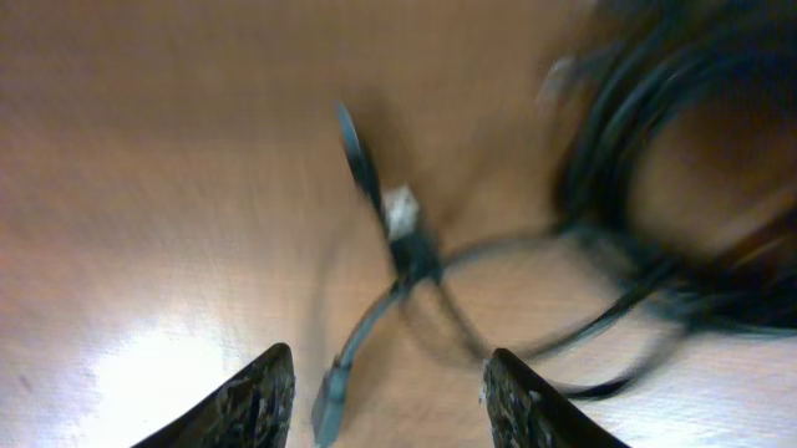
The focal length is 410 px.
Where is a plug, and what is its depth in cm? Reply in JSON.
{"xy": [330, 400], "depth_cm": 15.2}
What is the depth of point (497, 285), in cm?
13.7
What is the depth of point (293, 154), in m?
0.141
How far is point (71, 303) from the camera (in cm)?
16.3
